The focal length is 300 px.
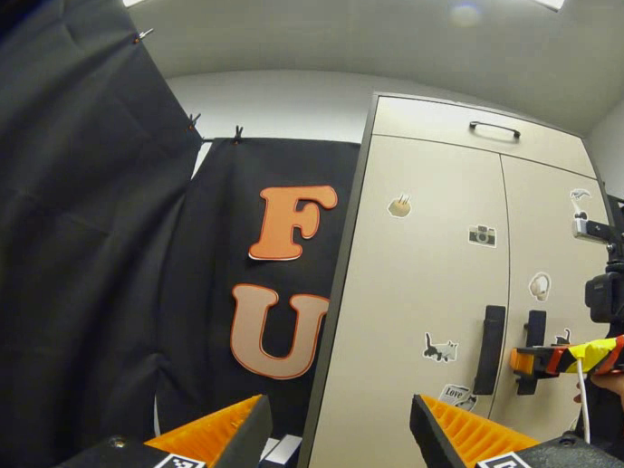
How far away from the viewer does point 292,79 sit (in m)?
2.098

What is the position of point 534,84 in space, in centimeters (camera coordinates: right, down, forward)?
(166.7, -141.1, 146.7)

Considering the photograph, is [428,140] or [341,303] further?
[428,140]

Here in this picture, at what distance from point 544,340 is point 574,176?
396 millimetres

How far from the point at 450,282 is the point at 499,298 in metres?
0.082

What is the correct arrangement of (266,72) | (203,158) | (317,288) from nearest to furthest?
(317,288) < (203,158) < (266,72)

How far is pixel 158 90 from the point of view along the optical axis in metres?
0.695

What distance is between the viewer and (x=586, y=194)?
1.261ft

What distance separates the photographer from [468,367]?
1.038ft

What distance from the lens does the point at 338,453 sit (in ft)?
0.974

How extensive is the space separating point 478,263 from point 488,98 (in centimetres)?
235.7

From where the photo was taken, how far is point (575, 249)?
34.7cm

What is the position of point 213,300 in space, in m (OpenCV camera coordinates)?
(-0.327, 0.241, 0.885)

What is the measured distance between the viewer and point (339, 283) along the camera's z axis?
15.71 inches

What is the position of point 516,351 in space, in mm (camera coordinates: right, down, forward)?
(279, 181, 294)

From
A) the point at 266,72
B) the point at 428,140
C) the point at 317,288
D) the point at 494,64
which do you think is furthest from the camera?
the point at 266,72

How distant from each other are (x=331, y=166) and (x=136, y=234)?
0.709 meters

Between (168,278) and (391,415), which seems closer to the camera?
(391,415)

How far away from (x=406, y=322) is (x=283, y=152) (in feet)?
3.053

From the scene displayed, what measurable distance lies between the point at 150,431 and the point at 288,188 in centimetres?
106.4

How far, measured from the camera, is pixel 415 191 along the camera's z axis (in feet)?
1.480

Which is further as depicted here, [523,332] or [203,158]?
[203,158]

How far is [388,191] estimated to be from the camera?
0.458m
